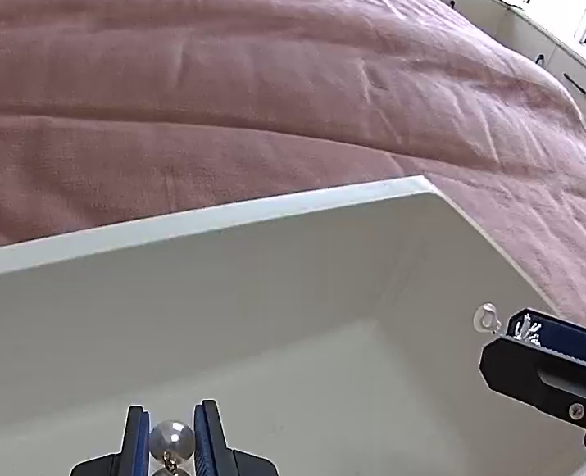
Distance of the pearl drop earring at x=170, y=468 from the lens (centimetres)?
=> 10.8 cm
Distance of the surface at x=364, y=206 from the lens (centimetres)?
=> 24.5 cm
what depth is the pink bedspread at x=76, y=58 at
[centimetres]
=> 42.6 cm
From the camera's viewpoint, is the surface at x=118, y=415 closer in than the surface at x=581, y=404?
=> No
